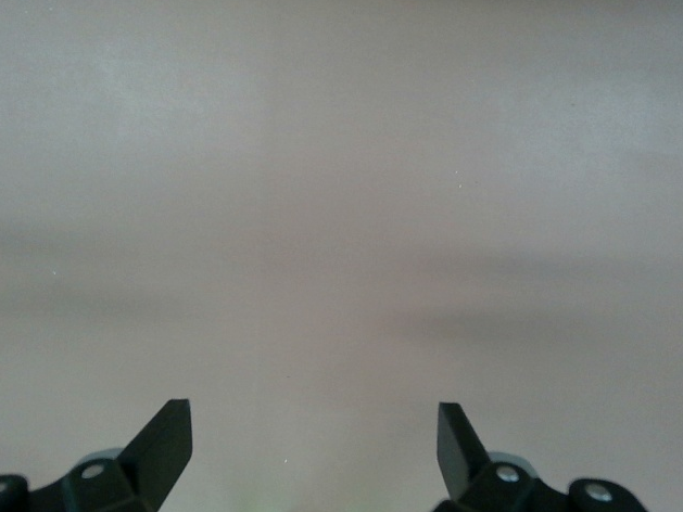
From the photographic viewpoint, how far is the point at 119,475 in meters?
0.111

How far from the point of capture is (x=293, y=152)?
1.752ft

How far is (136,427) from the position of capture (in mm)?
625

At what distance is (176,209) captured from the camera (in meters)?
0.552

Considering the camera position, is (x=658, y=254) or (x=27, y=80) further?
(x=658, y=254)

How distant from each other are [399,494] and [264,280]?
39.7 cm

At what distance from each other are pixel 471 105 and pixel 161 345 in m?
0.527

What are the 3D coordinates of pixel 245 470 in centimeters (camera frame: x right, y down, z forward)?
(-14.7, 32.9, 64.0)

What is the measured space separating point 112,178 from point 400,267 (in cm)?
39.3

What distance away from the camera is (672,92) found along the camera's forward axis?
1.674 ft

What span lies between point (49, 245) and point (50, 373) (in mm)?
192

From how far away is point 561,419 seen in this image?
0.613 metres

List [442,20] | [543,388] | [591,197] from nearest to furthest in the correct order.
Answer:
1. [442,20]
2. [591,197]
3. [543,388]

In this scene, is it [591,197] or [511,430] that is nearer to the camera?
[591,197]

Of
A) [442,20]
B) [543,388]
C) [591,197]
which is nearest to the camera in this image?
[442,20]

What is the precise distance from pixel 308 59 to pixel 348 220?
0.203 meters

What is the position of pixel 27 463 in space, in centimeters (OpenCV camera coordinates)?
(-48.0, 31.8, 64.0)

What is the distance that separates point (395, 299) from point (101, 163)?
0.424 m

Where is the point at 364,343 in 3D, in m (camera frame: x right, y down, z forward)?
(0.032, 0.123, 0.591)

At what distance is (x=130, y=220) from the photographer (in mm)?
555

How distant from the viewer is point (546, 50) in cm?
50.3

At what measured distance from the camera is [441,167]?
0.536 metres
